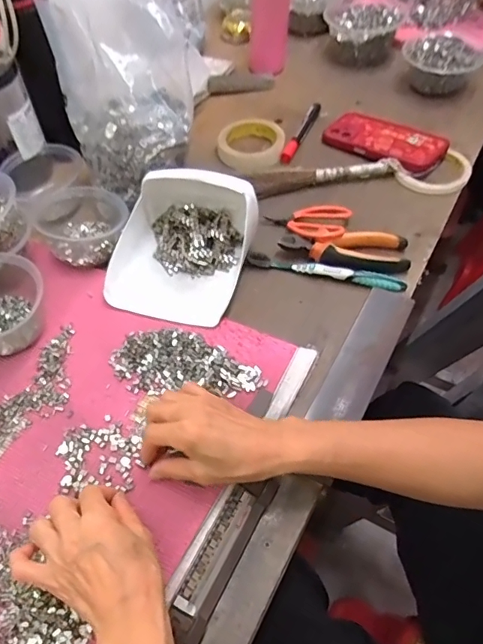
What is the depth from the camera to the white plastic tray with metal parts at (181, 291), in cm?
53.8
